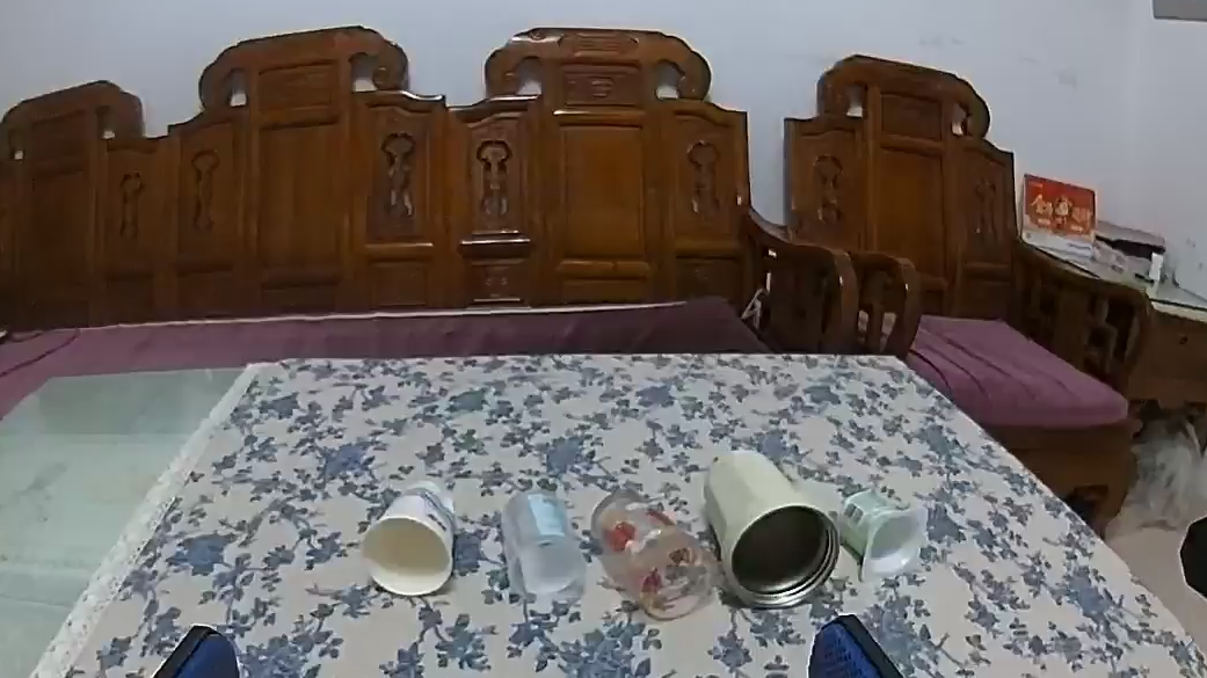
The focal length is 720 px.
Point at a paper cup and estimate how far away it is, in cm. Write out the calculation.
Pixel: (413, 549)
Edges: (383, 511), (450, 578)
Size in pixels = √((450 − 383)² + (578 − 511)²) = 95 px
True size ≈ 7.3 cm
Distance = focal length × true size / size in pixels = 720 × 7.3 / 95 = 55.3 cm
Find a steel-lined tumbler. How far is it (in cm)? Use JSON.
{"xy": [770, 530], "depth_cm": 54.0}
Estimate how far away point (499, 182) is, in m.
1.569
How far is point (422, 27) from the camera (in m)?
1.479
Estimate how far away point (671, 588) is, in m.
0.549
